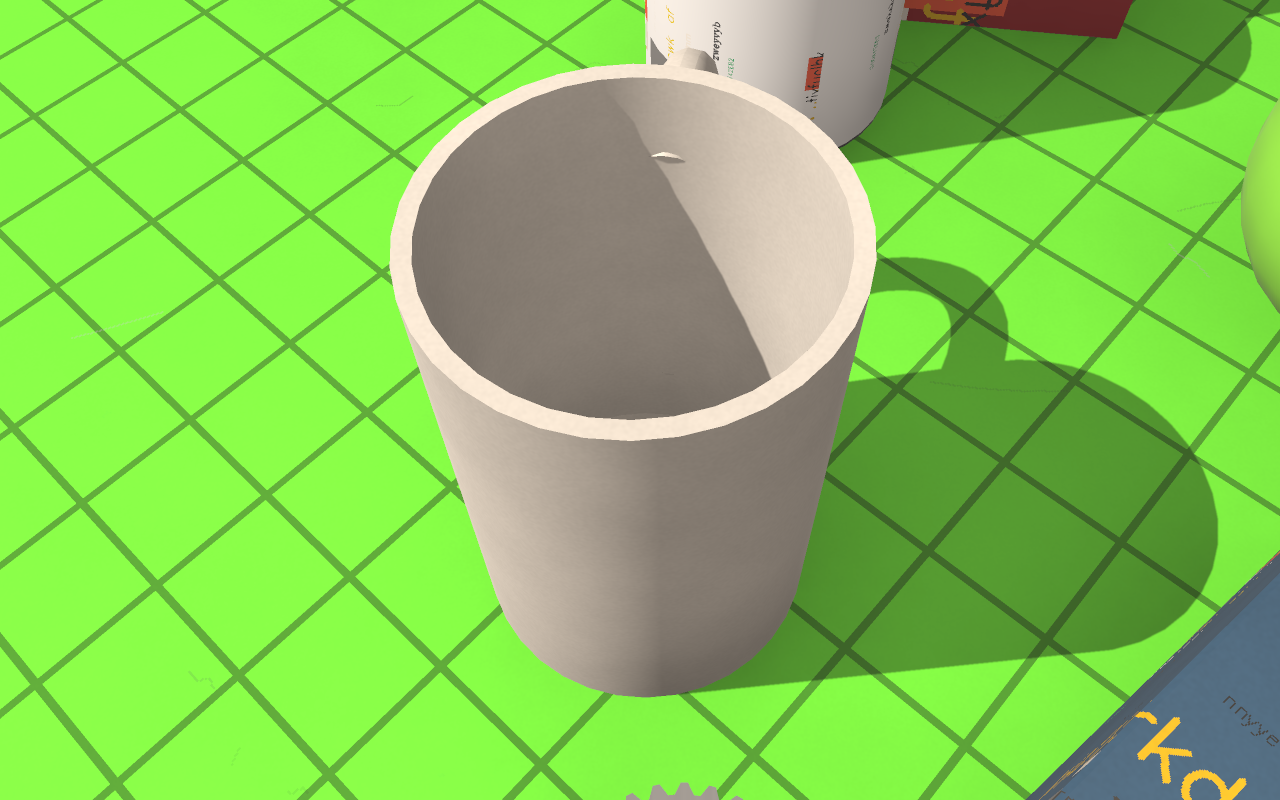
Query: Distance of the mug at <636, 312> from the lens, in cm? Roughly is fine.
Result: 22 centimeters.
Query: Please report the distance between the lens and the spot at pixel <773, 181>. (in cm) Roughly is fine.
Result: 18 centimeters.
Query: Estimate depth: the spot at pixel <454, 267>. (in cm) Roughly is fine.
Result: 18 centimeters.
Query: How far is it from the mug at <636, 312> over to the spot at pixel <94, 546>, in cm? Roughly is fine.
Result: 13 centimeters.
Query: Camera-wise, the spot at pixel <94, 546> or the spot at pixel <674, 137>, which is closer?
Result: The spot at pixel <674, 137>.
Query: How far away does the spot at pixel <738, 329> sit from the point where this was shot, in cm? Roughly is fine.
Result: 22 centimeters.
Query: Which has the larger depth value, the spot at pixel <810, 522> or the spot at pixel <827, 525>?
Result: The spot at pixel <827, 525>.
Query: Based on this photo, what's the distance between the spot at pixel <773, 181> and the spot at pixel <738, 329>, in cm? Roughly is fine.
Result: 4 centimeters.
